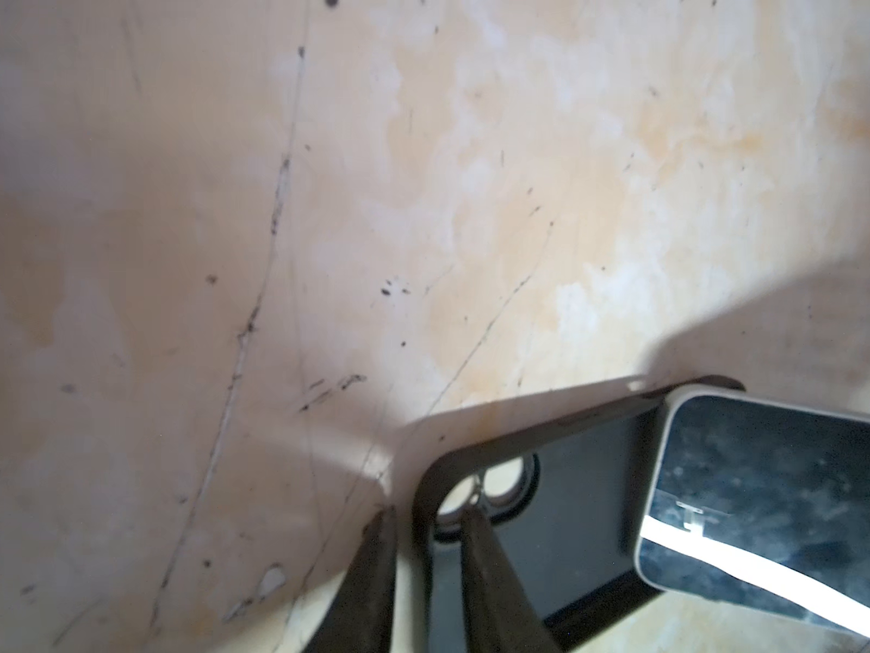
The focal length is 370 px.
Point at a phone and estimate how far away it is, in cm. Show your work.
Pixel: (793, 522)
Edges: (786, 616), (826, 410)
Span in the image = √((826 - 786)² + (616 - 410)²) = 210 px
True span ≈ 6.7 cm
Distance = focal length × true span / span in the image = 370 × 6.7 / 210 = 11.8 cm
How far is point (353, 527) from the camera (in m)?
0.094
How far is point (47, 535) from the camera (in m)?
0.068
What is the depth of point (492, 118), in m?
0.094
